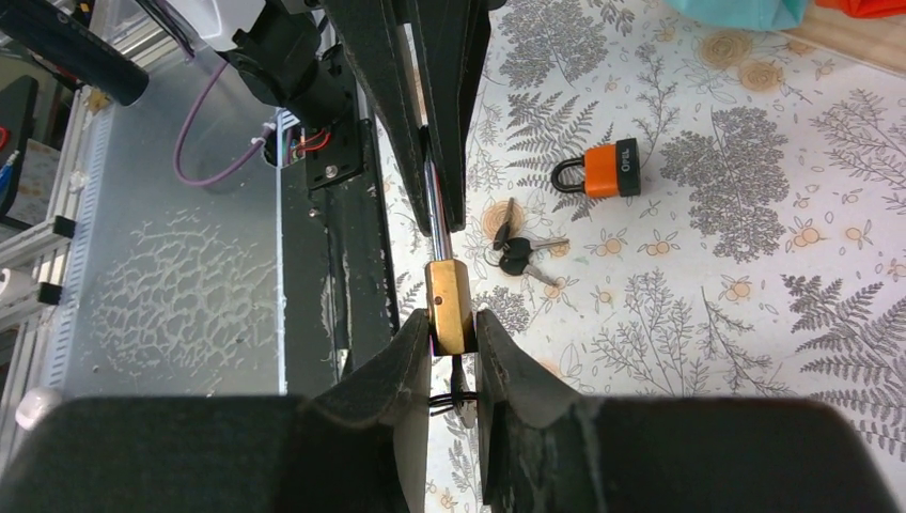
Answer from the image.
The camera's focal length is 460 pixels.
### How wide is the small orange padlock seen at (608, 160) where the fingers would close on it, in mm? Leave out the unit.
42

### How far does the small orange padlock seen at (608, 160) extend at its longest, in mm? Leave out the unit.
73

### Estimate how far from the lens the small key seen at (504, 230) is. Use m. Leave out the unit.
0.397

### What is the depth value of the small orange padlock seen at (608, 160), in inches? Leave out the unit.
14.8

